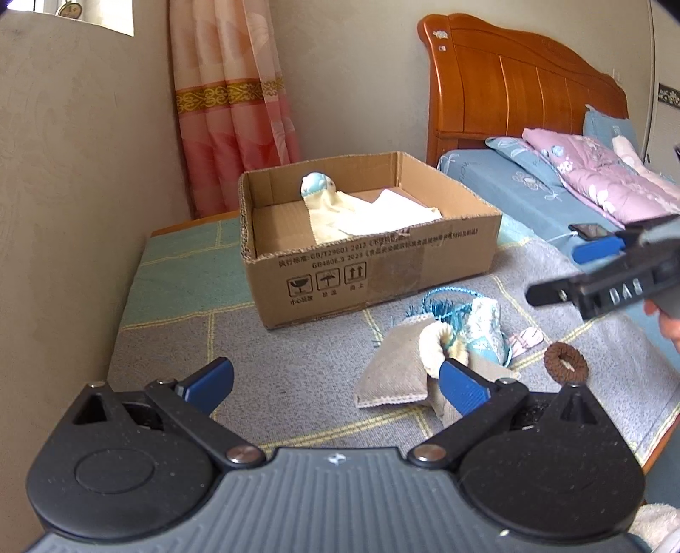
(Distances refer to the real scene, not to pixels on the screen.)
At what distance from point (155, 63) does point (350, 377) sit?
2.356ft

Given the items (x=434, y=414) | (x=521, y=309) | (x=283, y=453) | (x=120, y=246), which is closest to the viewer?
(x=283, y=453)

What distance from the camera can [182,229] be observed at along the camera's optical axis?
43.9 centimetres

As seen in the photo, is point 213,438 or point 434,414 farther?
point 434,414

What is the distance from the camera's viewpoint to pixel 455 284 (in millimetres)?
313

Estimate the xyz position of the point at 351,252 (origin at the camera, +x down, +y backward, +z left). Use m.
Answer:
(-0.026, -0.250, -0.012)

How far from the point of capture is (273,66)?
27.21 inches

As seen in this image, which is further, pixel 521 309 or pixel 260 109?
pixel 260 109

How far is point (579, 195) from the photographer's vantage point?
774mm

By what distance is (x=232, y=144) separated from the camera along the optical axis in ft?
2.391

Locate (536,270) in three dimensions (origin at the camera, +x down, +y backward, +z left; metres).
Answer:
(-0.018, -0.324, -0.239)

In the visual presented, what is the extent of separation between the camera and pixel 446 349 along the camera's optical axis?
0.201 metres

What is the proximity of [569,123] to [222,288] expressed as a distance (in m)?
1.766

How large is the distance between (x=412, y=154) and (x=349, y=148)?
0.307m

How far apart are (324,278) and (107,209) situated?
289 mm

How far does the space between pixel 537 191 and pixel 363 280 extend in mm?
878

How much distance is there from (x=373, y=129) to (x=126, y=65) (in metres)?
1.023

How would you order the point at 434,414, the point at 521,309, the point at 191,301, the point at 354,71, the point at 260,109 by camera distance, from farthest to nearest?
the point at 354,71 > the point at 260,109 > the point at 191,301 > the point at 521,309 > the point at 434,414

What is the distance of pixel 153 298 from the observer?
315mm

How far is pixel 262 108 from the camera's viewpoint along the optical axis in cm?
71.8

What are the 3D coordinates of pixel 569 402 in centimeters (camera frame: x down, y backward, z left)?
(3.4, -7.0, -6.8)

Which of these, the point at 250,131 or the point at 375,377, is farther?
the point at 250,131

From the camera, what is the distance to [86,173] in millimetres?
253
